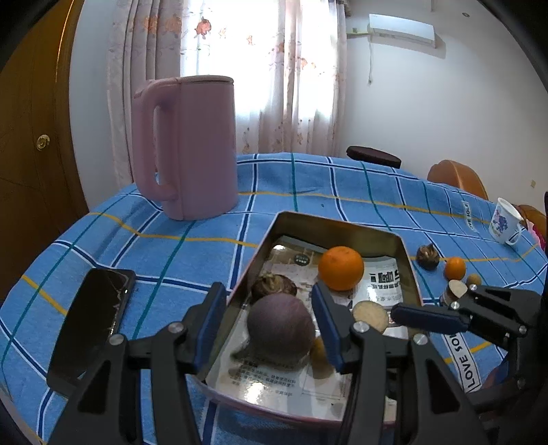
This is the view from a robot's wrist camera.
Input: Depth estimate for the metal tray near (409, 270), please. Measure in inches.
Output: around 6.6 inches
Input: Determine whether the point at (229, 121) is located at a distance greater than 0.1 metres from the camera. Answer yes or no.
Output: yes
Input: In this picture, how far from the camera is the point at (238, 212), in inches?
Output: around 13.0 inches
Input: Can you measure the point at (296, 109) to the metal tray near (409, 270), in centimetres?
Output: around 156.6 centimetres
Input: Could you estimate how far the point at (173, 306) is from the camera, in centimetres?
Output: around 17.1 centimetres
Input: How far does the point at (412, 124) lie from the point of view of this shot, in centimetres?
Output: around 173.9 centimetres
